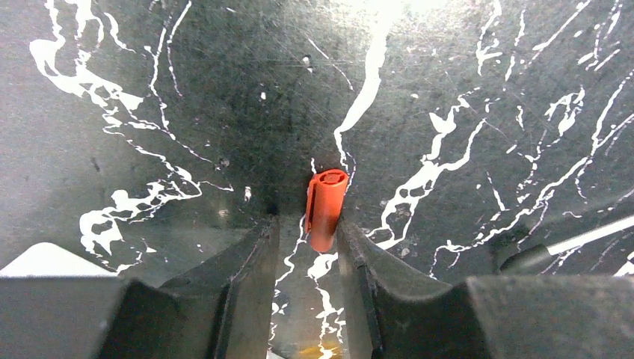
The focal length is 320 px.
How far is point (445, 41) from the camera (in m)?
0.108
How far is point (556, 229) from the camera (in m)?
0.182
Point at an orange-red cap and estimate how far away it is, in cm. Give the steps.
Location: (329, 182)
Opposite edges: (306, 205), (340, 213)
Size in the image = sqrt((340 - 306)^2 + (213 - 205)^2) = 35 px
Physical size ≈ 1.5 cm
Distance from the camera = focal length * physical size / size in the image = 320 * 1.5 / 35 = 13.7 cm
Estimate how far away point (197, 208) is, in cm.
13.8
